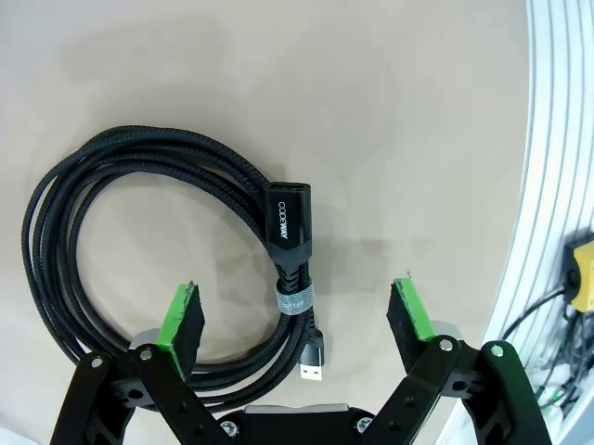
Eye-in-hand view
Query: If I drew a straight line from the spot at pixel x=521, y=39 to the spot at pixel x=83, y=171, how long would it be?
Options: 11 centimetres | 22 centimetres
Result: 22 centimetres
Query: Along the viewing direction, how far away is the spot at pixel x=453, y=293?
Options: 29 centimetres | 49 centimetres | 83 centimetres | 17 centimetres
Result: 17 centimetres
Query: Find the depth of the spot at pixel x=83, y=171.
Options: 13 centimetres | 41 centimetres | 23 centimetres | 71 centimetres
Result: 13 centimetres
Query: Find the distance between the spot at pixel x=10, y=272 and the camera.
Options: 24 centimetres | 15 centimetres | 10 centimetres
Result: 15 centimetres
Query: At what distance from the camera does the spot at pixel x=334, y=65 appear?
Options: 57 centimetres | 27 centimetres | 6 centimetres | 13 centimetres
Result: 13 centimetres
